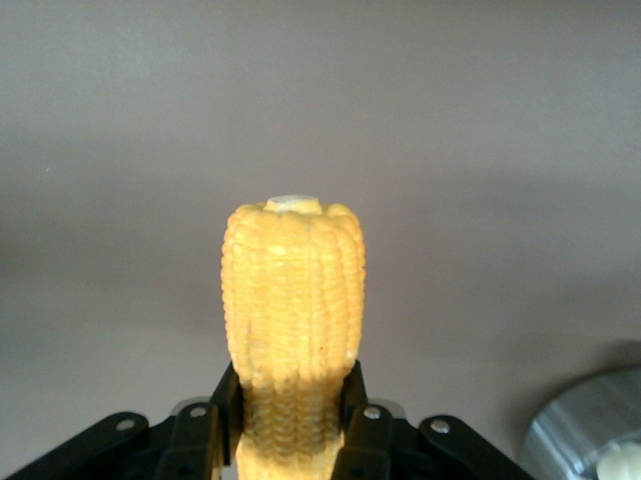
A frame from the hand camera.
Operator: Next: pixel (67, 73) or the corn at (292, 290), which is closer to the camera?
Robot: the corn at (292, 290)
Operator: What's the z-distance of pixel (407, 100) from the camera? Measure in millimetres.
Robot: Somewhere near 347 millimeters.
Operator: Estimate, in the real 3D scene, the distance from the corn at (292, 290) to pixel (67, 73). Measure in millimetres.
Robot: It comes to 372 millimeters.
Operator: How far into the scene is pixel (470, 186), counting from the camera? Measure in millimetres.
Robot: I'd say 368 millimeters.
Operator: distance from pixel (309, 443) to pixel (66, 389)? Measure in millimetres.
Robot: Approximately 479 millimeters.
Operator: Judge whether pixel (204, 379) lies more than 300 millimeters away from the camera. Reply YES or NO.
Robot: YES
